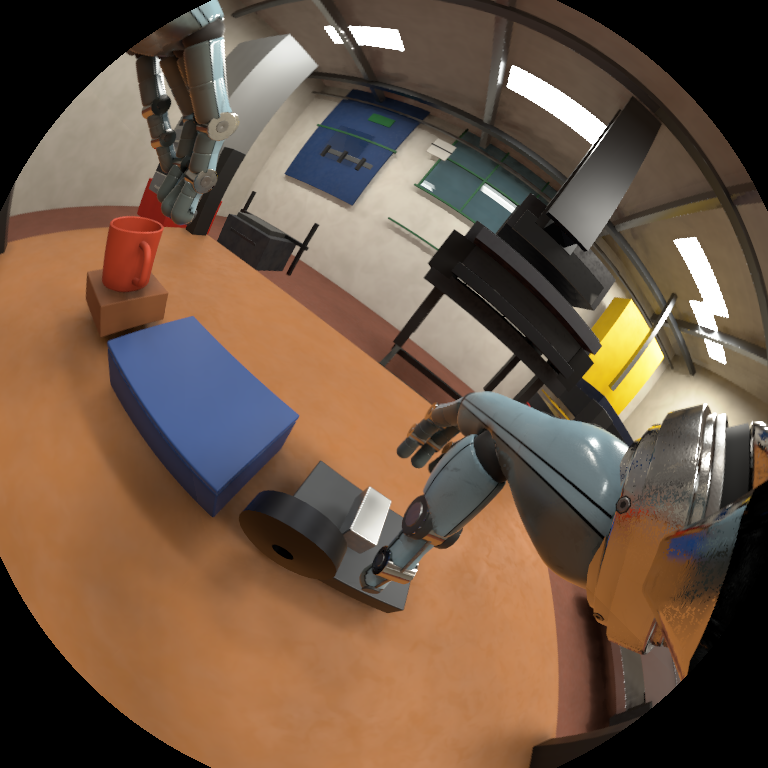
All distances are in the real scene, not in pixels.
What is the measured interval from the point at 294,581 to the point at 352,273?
4.94 metres

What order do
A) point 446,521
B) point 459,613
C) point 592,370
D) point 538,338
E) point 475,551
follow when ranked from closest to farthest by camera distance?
point 446,521
point 459,613
point 475,551
point 538,338
point 592,370

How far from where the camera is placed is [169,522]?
155 millimetres

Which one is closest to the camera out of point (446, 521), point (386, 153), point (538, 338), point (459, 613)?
point (446, 521)

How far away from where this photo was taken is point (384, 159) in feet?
11.32

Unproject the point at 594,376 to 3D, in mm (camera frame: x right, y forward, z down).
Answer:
(3503, 3202, -125)

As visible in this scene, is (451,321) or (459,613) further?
(451,321)

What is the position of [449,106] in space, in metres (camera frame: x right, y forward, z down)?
(1.046, 2.180, -4.430)

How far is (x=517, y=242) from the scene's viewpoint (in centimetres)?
170.1

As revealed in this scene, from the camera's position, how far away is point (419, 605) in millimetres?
235

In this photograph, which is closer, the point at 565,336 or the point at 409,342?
the point at 565,336

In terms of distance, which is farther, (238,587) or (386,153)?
(386,153)

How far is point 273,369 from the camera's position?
42.7cm

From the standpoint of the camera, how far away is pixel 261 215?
4459mm

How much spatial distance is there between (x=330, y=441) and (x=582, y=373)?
215.1 cm

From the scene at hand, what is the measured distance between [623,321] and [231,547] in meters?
4.96

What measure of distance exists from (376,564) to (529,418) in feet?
0.35

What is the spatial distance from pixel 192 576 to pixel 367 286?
4.86 metres

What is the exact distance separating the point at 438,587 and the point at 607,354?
180.95 inches

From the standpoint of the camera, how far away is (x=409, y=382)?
3087 millimetres

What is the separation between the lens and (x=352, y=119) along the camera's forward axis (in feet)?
10.35

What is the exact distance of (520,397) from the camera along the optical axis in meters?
2.05

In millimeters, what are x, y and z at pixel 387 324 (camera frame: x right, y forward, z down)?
(64, 4539, -1085)
